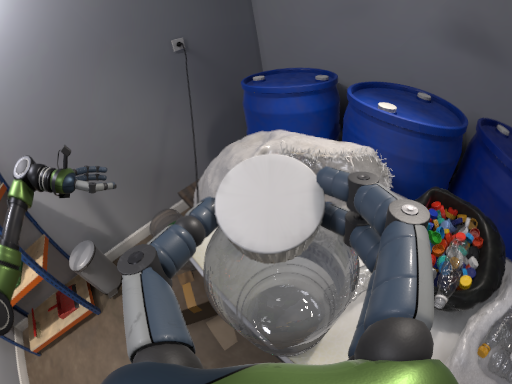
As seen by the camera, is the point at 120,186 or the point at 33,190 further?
the point at 120,186

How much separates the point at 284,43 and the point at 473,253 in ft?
5.448

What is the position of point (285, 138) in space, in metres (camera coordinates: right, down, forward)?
(0.088, -0.159, 0.618)

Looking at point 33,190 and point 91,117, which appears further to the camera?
point 91,117

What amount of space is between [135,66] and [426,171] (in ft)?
5.107

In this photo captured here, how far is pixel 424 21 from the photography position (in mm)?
580

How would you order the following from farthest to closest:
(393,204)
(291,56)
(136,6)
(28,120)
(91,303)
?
(291,56), (91,303), (136,6), (28,120), (393,204)

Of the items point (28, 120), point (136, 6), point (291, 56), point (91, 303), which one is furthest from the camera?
point (291, 56)

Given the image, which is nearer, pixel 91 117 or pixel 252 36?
pixel 91 117

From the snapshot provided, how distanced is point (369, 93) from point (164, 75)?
3.962ft

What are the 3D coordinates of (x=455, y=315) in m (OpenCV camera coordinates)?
(0.472, 0.292, 0.283)

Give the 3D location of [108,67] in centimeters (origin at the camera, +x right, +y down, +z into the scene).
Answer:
(-86.5, -73.0, 89.1)

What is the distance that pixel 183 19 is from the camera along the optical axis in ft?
3.381

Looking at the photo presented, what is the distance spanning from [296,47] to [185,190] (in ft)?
4.104

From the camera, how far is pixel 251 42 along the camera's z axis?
4.763 feet

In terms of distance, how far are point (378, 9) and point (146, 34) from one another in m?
1.357

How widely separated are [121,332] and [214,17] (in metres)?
2.230

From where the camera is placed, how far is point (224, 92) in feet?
5.015

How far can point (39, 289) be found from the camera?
3.123ft

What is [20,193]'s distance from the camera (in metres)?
0.273

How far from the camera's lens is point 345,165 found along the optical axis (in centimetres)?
71.8

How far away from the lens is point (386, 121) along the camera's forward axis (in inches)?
22.51

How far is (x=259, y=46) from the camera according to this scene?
1513mm
